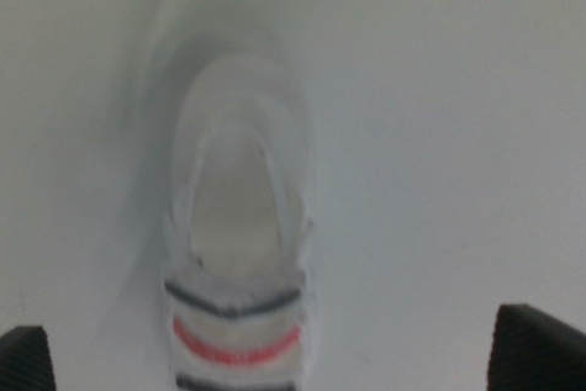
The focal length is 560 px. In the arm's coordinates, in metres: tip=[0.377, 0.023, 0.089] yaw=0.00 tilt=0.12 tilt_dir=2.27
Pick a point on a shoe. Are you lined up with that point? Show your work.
Shoe: pixel (239, 296)
Spot straight below the gripper: (276, 242)
Gap right in the image ≈ -0.012 m
Gap up in the image ≈ -0.012 m
Image right, in the arm's axes = (cos(yaw), sin(yaw)) = (cos(0.00), sin(0.00)) = (1.000, 0.000)
Image up, in the arm's axes = (-sin(yaw), cos(yaw)) = (0.000, 1.000)
Move = gap right · image right + gap up · image up = -0.012 · (1.000, 0.000) + (-0.012) · (0.000, 1.000) = (-0.012, -0.012) m
New position = tip + move = (0.377, 0.023) + (-0.012, -0.012) = (0.365, 0.011) m
Distance to move = √((-0.012)² + (-0.012)²) = 0.017 m
Lined up (within 0.02 m)? 0.017 < 0.02, so yes
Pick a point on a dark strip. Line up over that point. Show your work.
Dark strip: pixel (201, 387)
Spot straight below the gripper: (276, 242)
Gap right in the image ≈ -0.027 m
Gap up in the image ≈ -0.048 m
Image right, in the arm's axes = (cos(yaw), sin(yaw)) = (cos(0.00), sin(0.00)) = (1.000, 0.000)
Image up, in the arm's axes = (-sin(yaw), cos(yaw)) = (0.000, 1.000)
Move = gap right · image right + gap up · image up = -0.027 · (1.000, 0.000) + (-0.048) · (0.000, 1.000) = (-0.027, -0.048) m
New position = tip + move = (0.377, 0.023) + (-0.027, -0.048) = (0.350, -0.025) m
Distance to move = √((-0.027)² + (-0.048)²) = 0.055 m
Already lined up (within 0.02 m)? 0.055 ≥ 0.02, so no
